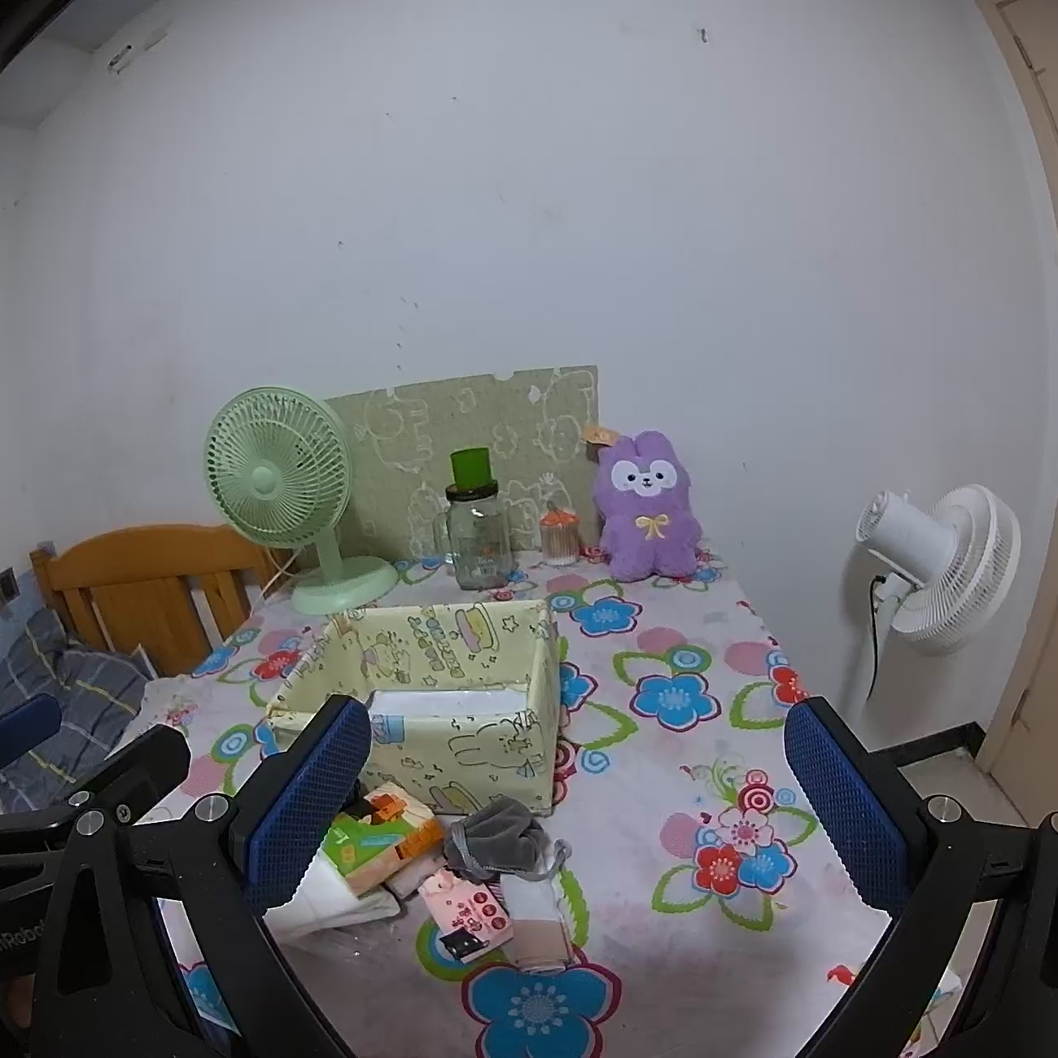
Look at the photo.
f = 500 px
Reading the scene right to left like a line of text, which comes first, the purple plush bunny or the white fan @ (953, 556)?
The white fan.
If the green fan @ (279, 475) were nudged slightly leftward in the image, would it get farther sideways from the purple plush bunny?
Yes.
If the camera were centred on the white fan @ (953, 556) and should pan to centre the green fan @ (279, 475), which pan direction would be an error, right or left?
Right.
